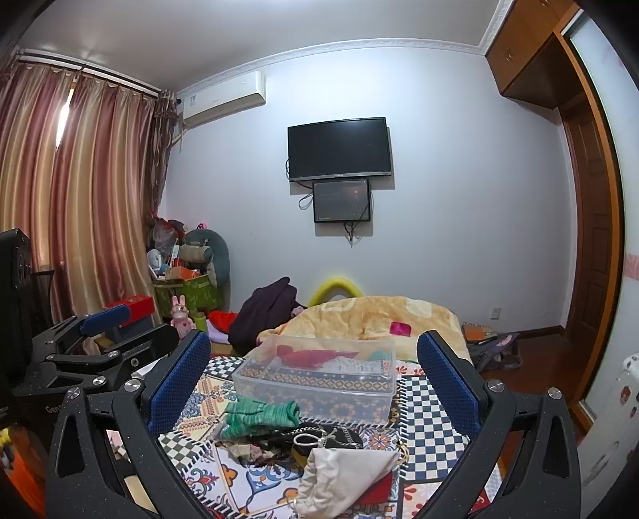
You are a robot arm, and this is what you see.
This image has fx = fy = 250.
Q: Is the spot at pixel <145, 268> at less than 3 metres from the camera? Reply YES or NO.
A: YES.
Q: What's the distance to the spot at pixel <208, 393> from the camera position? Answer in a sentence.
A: The depth at the spot at pixel <208, 393> is 0.41 metres.
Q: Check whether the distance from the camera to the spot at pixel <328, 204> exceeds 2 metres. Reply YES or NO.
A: NO.
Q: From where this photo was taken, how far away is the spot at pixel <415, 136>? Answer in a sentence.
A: In camera coordinates, the spot at pixel <415, 136> has a depth of 1.49 metres.
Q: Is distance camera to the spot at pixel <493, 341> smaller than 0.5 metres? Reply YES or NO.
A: NO.
